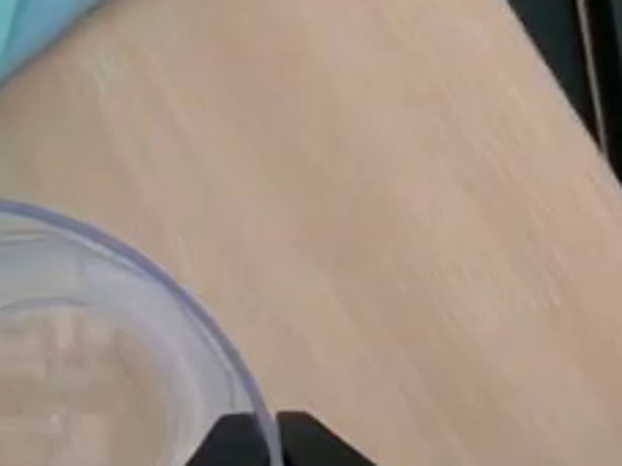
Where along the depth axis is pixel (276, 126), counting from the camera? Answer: about 20.9 cm
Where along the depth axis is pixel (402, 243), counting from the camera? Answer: about 20.9 cm
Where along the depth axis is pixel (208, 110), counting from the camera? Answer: about 20.6 cm
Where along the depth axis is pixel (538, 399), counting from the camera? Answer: about 20.8 cm
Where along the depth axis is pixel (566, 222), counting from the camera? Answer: about 22.0 cm
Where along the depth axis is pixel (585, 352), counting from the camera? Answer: about 21.3 cm
